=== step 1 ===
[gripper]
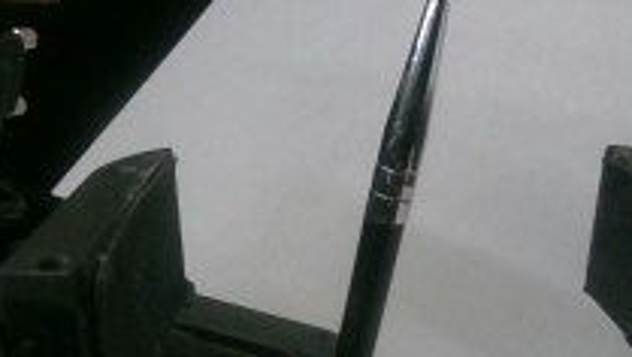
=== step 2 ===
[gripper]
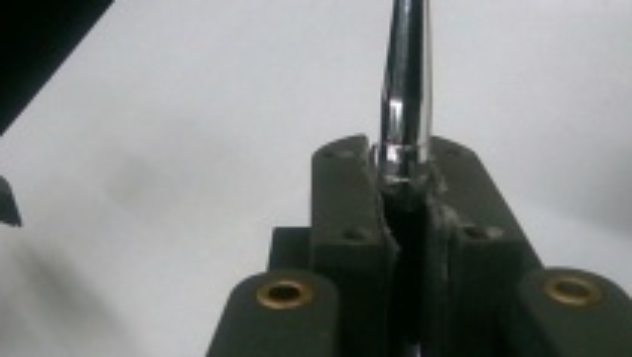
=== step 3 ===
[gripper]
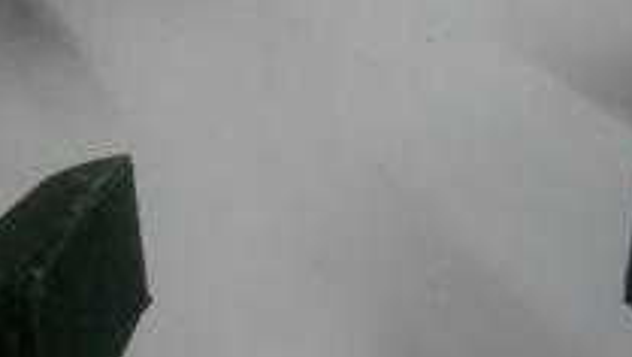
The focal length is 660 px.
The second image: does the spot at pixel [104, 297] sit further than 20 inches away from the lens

No.

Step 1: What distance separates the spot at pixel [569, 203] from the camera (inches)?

Approx. 8.5 inches.

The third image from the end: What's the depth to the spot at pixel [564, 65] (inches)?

Approx. 10.0 inches.

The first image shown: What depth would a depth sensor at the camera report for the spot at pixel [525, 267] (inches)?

Approx. 8.3 inches.

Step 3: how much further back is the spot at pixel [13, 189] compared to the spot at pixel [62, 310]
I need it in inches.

Approx. 7.3 inches.

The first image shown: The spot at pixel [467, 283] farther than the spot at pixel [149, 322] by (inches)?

Approx. 5.0 inches.

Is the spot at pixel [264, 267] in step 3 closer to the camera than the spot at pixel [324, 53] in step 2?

Yes.

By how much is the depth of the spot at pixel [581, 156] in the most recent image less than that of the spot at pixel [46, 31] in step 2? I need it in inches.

19.3 inches.

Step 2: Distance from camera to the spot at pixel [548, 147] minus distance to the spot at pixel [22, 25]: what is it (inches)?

Approx. -18.0 inches.

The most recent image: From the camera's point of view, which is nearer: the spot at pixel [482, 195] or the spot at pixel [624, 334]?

The spot at pixel [624, 334].

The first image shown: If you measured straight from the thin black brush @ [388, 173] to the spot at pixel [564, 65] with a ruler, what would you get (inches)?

Approx. 7.5 inches.

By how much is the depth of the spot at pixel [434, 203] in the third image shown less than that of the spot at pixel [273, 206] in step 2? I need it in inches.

3.2 inches.

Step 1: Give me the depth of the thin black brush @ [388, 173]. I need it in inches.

Approx. 3.6 inches.

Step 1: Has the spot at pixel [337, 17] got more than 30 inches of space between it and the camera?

No.

